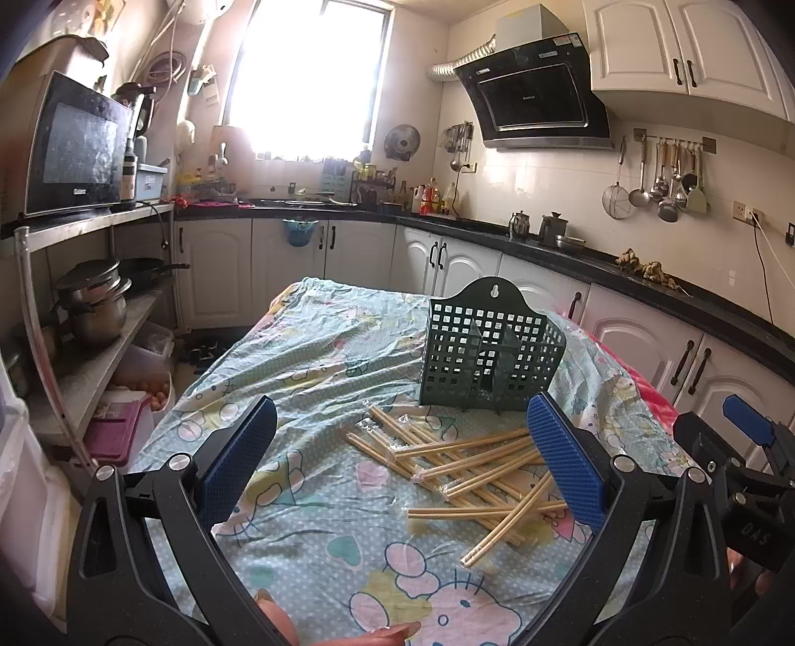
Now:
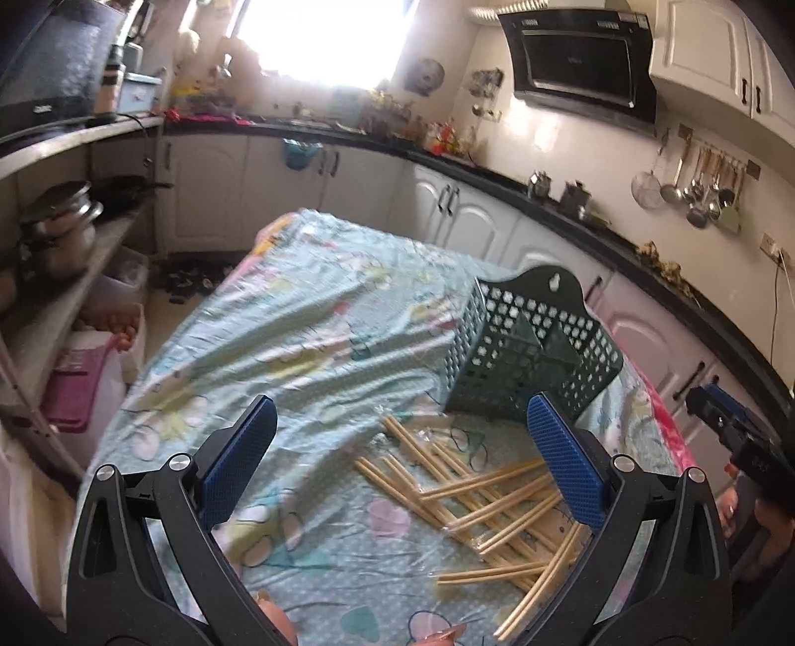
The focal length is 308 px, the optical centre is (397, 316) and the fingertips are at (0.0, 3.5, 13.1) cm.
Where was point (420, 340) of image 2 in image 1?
[403, 360]
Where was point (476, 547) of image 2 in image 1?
[443, 491]
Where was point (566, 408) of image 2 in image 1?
[528, 391]
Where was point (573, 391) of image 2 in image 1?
[528, 373]
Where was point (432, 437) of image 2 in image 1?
[409, 421]
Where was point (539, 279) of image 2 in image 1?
[482, 290]
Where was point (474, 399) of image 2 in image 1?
[444, 393]
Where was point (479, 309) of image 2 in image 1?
[436, 324]
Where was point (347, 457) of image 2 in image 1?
[340, 433]
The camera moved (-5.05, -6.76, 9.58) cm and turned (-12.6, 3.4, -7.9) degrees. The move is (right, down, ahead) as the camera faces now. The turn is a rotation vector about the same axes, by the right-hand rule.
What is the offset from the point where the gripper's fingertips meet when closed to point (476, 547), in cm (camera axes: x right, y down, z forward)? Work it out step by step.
Match in image 1: (443, 491)
Lens distortion: too large to triangulate
Estimated depth ~ 17.7 cm
Right of the camera ~ 6.0 cm
Down from the camera ~ 17.4 cm
From the fingertips = (right, down, depth) - fingertips = (6.0, 17.4, 17.7) - (0.0, 3.5, 13.1) = (6.0, 13.9, 4.6) cm
If I closed now, would that point be between the fingertips? no
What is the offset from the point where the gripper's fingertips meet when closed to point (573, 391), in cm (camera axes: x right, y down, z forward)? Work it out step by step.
Match in image 1: (528, 373)
Lens distortion: too large to triangulate
Estimated depth ~ 28.2 cm
Right of the camera ~ 18.8 cm
Down from the camera ~ 8.0 cm
From the fingertips = (right, down, depth) - fingertips = (18.8, 8.0, 28.2) - (0.0, 3.5, 13.1) = (18.8, 4.5, 15.1) cm
If I closed now, would that point be between the fingertips? no
